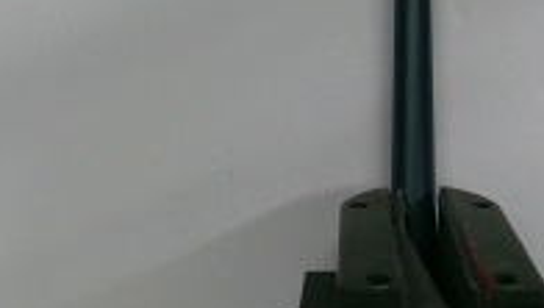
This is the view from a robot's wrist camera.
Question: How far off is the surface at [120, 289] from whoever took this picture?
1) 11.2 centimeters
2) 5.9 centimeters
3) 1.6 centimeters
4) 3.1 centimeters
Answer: 1

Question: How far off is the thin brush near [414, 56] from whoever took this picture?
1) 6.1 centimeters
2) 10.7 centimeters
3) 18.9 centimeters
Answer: 2

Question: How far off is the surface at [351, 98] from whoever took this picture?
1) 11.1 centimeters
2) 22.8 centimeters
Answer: 1

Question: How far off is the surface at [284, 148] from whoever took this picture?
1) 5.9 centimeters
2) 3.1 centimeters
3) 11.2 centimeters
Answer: 3

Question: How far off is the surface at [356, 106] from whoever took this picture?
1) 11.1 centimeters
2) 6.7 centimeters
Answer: 1

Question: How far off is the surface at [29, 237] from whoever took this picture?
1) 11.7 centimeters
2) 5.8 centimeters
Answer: 1

